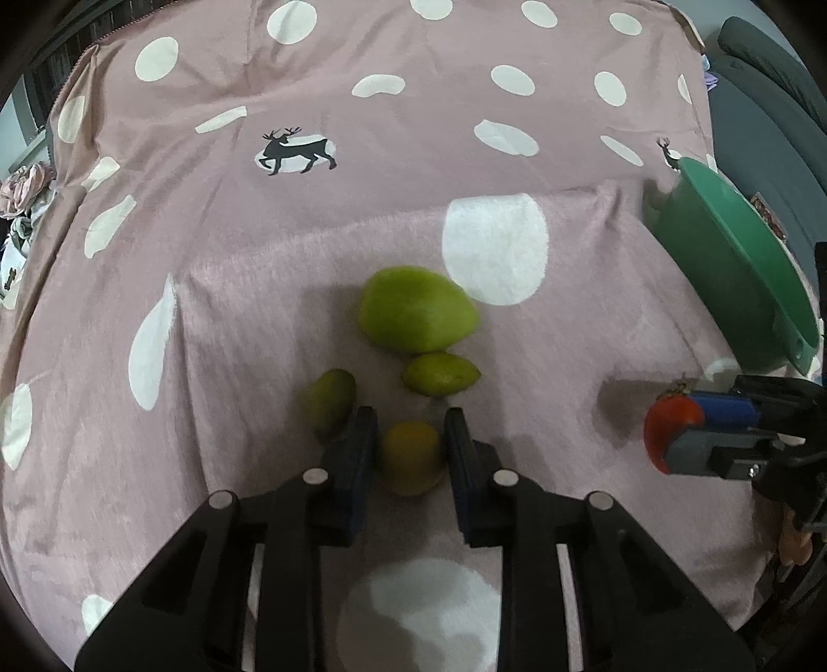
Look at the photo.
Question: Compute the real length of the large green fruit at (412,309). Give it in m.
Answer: 0.049

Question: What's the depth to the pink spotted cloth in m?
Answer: 0.115

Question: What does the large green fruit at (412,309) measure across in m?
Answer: 0.035

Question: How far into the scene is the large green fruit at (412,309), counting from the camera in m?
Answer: 0.121

